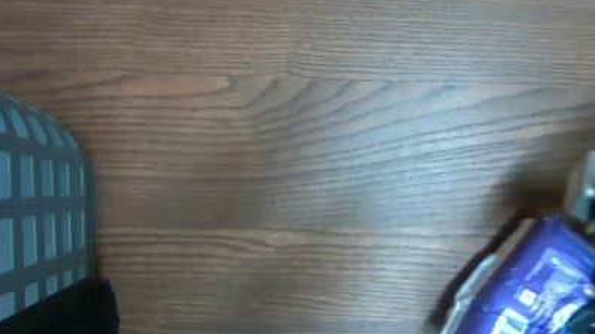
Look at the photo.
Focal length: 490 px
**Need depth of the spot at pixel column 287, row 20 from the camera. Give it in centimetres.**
Approx. 40.7 centimetres

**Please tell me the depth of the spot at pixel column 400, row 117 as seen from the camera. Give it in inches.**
Approx. 15.6 inches

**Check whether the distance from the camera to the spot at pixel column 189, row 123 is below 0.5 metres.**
Yes

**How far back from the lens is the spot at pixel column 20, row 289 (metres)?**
Approx. 0.277 metres

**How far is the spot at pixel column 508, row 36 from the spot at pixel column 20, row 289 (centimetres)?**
Approx. 38.5 centimetres

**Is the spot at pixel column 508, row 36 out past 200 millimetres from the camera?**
Yes

